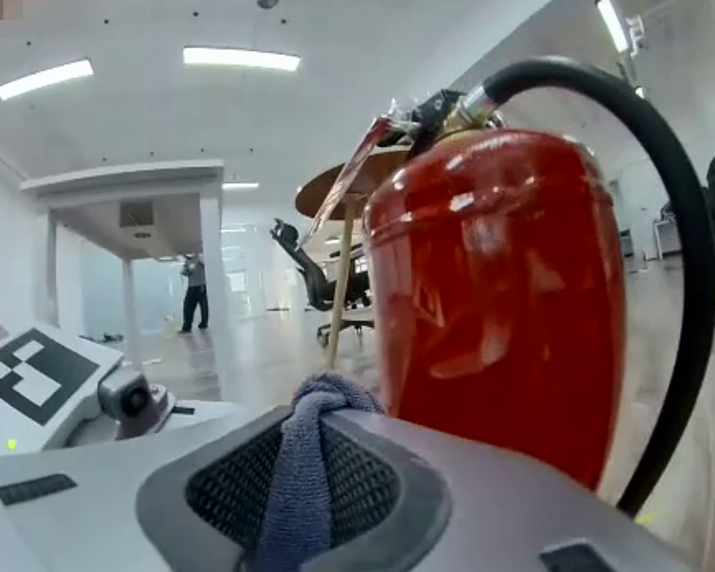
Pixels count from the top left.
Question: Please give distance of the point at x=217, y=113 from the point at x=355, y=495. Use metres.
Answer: 4.90 m

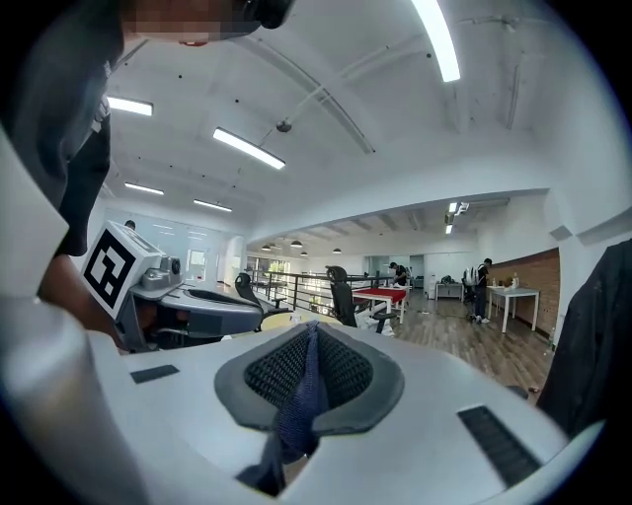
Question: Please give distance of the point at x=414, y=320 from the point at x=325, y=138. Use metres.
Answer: 4.39 m

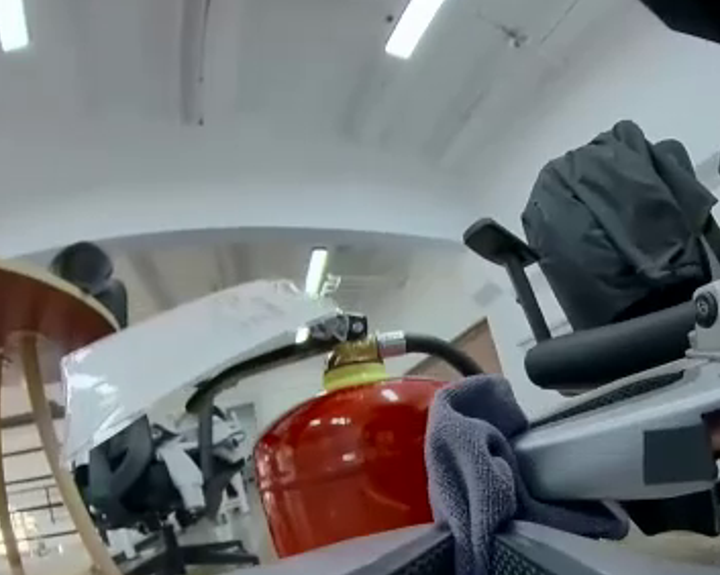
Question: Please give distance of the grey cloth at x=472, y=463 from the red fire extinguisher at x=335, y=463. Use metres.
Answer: 0.06 m

